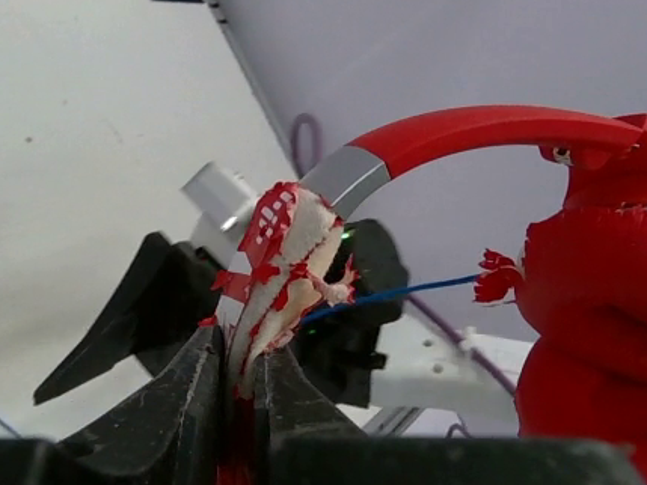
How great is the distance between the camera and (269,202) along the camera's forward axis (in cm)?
13.1

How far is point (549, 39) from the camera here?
74.8cm

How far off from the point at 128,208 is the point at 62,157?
0.090 m

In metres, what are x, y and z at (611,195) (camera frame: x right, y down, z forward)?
(0.076, -0.012, 0.166)

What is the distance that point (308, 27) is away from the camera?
906 millimetres

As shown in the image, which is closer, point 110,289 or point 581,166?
point 581,166

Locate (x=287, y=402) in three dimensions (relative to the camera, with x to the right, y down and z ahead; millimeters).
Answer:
(-6, 26, 93)

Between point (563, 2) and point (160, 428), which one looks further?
point (563, 2)

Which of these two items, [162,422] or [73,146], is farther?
[73,146]

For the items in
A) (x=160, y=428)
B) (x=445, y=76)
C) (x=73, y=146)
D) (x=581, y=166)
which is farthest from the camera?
(x=445, y=76)

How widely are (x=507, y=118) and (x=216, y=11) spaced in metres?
0.890

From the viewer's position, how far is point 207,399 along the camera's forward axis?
0.319ft

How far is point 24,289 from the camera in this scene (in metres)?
0.535

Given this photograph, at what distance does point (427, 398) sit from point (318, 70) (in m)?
0.608

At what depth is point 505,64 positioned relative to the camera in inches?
30.70

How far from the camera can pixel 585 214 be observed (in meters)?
0.166

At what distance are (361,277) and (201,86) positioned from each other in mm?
554

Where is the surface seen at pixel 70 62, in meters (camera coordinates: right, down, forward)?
(-0.297, -0.212, 0.678)

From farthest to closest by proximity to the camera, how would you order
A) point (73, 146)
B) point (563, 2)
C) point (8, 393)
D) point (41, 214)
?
1. point (563, 2)
2. point (73, 146)
3. point (41, 214)
4. point (8, 393)

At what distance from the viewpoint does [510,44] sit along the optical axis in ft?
2.533

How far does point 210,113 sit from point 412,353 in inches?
20.07

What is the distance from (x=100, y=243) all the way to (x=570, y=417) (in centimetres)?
53.5

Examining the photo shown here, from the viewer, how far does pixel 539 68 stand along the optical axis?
761mm
